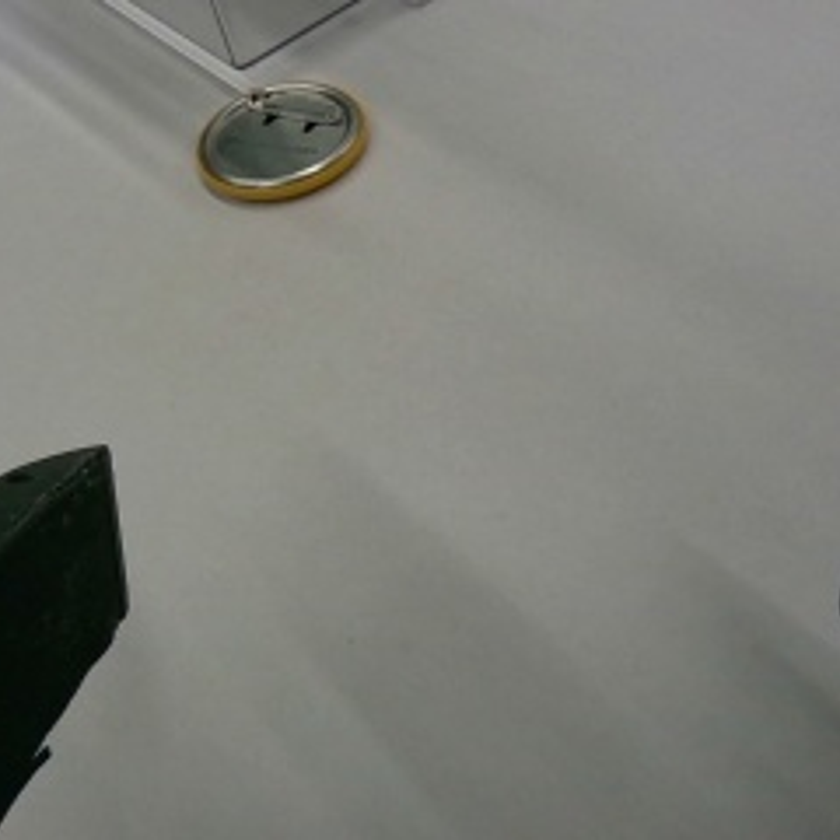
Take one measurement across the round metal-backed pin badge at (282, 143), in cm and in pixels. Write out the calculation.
Real size ~ 4.3 cm
Endpoints: (201, 143), (365, 143)
Size in the image = 365 - 201 = 164 px
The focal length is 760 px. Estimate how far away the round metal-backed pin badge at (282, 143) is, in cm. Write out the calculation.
Depth = focal length * real size / size in the image = 760 * 4.3 / 164 = 19.9 cm
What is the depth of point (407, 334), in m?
0.157
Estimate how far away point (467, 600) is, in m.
0.125
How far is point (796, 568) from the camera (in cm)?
12.1
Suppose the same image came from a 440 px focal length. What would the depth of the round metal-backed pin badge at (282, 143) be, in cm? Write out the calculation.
Depth = focal length * real size / size in the image = 440 * 4.3 / 164 = 11.5 cm
